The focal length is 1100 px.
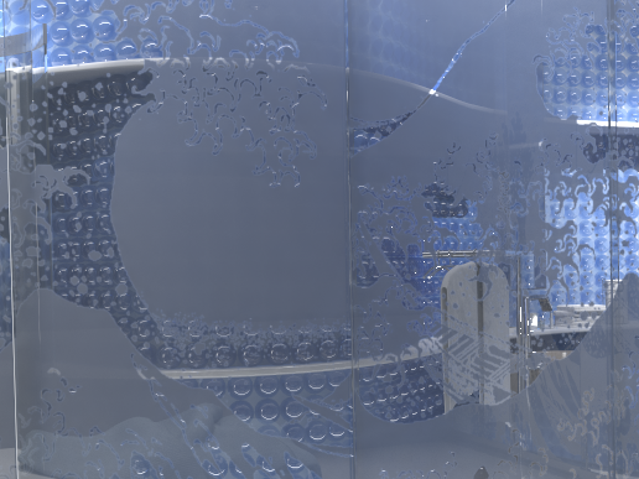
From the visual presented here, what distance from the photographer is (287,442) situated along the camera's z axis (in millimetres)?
3650

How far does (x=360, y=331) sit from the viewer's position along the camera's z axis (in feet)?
12.2

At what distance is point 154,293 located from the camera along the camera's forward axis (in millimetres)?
3514

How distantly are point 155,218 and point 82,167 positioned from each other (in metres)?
0.27

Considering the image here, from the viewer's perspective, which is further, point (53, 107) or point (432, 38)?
point (432, 38)

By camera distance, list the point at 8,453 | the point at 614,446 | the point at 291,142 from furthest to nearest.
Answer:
the point at 614,446 > the point at 291,142 > the point at 8,453

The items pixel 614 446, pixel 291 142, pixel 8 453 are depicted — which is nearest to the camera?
pixel 8 453

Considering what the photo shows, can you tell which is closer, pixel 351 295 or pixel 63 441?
pixel 63 441

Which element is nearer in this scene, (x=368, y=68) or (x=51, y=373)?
(x=51, y=373)

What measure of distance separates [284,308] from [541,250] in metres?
1.00

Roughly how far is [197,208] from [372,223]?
1.95 feet

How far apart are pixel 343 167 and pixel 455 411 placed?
3.09 ft

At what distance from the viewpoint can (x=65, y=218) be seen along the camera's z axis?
11.2ft

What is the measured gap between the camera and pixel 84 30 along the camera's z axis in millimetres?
3465

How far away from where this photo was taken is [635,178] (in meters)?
4.11

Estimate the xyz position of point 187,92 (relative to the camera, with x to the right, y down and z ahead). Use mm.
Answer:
(-412, -464, 3567)

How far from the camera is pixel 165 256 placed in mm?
3529

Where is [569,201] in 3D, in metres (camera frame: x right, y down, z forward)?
(0.93, -0.14, 4.03)

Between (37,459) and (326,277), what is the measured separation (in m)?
1.07

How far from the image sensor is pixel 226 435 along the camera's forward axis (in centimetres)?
358

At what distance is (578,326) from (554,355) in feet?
0.51

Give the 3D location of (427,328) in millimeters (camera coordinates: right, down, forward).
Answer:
(378, 311, 3813)

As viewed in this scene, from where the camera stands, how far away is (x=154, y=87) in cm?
353
